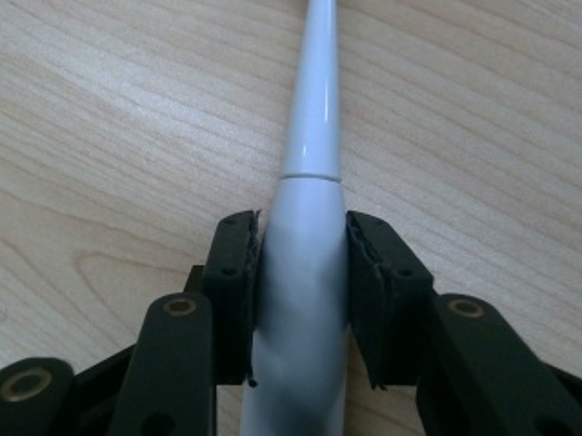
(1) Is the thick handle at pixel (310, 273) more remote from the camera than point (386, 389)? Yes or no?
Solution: No
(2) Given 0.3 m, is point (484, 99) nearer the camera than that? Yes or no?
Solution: Yes
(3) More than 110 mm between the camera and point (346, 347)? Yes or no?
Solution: No
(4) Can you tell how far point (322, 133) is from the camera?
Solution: ~8.8 cm
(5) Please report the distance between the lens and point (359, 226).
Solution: ~8.9 cm
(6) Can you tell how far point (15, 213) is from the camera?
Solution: ~11.1 cm
